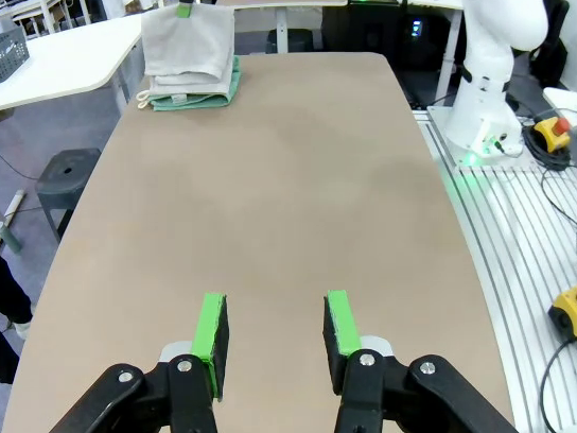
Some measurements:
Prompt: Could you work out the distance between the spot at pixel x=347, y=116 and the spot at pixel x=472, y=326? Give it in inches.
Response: 17.6 inches or so.

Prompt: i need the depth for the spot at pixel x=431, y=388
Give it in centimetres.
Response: I'd say 9.3 centimetres.

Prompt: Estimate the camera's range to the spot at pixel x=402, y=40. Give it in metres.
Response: Maybe 2.488 metres.

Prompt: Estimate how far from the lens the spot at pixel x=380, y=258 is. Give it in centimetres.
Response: I'd estimate 49.2 centimetres.

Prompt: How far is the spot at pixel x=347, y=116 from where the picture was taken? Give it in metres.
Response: Depth: 0.709 metres.

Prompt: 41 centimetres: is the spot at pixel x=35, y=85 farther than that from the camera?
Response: Yes

